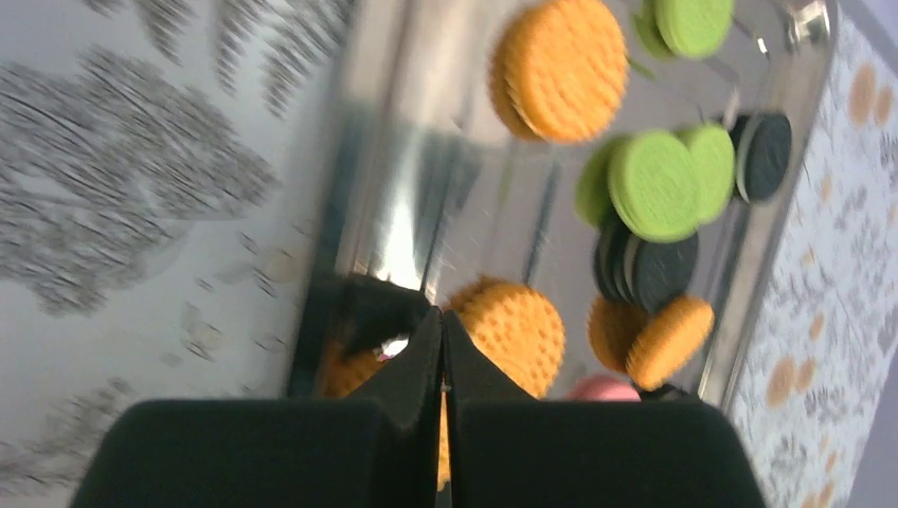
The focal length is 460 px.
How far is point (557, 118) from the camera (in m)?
0.153
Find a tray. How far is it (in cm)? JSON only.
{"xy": [450, 203], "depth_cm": 15.3}
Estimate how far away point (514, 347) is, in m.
0.164
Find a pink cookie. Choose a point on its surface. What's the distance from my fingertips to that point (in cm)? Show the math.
Where the fingertips would meet: at (444, 316), depth ≈ 14.9 cm
Pink cookie: at (599, 386), depth ≈ 20.7 cm
Forward = object depth - fingertip depth = 20.7 - 14.9 = 5.8 cm
Right of the fingertips ≈ 7.0 cm
Down from the fingertips ≈ 4.0 cm
Distance = √(forward² + right² + down²) = √(5.8² + 7.0² + 4.0²) = 9.9 cm
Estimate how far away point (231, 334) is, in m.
0.125
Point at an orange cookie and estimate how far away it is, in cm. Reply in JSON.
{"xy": [566, 58], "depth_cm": 15.0}
